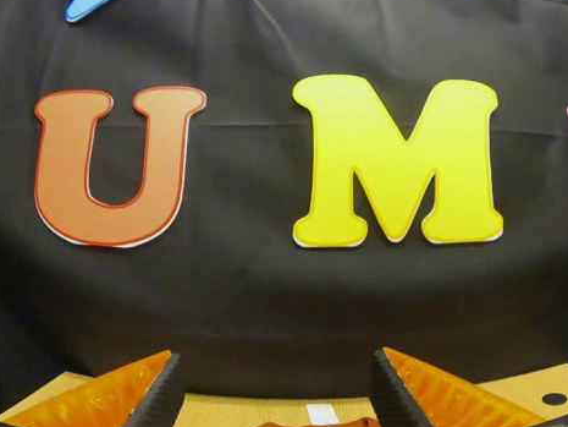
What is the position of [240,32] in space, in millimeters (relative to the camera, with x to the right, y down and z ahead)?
(-64, -293, 503)

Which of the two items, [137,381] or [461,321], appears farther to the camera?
[461,321]

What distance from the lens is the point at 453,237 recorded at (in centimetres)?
52.9

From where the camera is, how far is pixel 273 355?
539 millimetres

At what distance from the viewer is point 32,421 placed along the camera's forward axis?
0.252 ft

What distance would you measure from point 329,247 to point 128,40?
0.452 meters

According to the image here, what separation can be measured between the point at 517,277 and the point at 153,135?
0.605 meters

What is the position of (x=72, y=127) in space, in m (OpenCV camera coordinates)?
(-0.310, -0.138, 0.501)

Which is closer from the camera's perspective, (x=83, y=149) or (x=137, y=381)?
(x=137, y=381)

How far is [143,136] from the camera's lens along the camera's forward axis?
20.04 inches

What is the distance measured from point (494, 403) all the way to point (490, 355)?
0.580 m

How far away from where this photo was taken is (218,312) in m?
0.530

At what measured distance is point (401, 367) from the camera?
127mm

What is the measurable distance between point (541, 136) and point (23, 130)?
0.833 metres

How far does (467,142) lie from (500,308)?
306mm

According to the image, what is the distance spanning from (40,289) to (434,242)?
0.603 m

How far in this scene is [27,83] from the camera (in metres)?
0.491

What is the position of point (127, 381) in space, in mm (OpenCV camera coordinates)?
(-53, 65, 114)

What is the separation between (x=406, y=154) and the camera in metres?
0.524

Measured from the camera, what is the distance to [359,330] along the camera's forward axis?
539mm

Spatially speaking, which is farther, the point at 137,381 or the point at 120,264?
the point at 120,264
